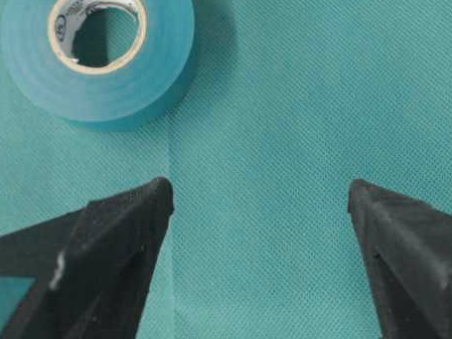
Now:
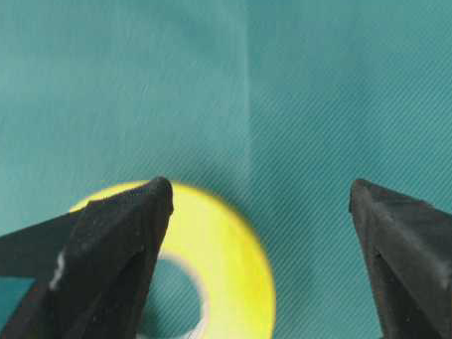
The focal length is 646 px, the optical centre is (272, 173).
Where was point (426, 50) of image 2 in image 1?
[326, 264]
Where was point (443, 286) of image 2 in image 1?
on the gripper
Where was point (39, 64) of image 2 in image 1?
out of view
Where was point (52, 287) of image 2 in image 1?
on the gripper
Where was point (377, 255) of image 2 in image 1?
on the gripper
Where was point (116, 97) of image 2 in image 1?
hidden
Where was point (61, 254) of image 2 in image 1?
on the gripper
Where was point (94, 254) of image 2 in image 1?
on the gripper
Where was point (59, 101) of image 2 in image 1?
hidden
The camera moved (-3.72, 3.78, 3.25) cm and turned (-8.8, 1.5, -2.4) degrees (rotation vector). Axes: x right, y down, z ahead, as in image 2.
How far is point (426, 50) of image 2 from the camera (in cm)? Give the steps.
In image 1: (326, 264)
Lens distortion: small
With the camera's turn undone = (326, 264) rotated by (8.8, -1.5, 2.4) degrees = (307, 166)
Disparity in x = 307 - 426 = -119 px
Pixels from centre = 307 - 272 = 35 px
Depth = (focal length · move right - pixels from centre · move ahead) / disparity = (646 · (-3.72) - 35 · 3.25) / (-119) = (-2403.12 - 113.75) / (-119) = -2516.87 / (-119) = 21.2 cm
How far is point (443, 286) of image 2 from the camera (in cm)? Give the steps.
In image 1: it moves with the camera, so can't triangulate
Depth ≈ 9.5 cm
